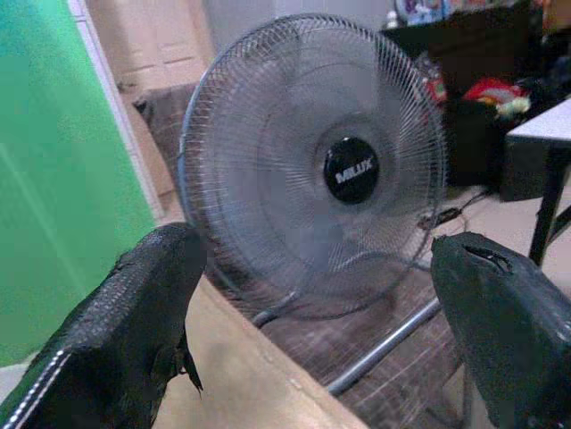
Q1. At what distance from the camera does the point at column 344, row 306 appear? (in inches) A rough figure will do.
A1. It's about 23 inches away.

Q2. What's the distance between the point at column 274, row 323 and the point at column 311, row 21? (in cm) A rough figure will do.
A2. It comes to 53 centimeters.

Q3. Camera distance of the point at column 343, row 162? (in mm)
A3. The camera is 471 millimeters from the point at column 343, row 162.

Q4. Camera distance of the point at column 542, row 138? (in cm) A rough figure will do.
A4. 54 centimeters.

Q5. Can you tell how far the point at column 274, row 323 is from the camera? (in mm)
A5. That's 711 millimeters.

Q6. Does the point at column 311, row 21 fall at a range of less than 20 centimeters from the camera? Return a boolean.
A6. false

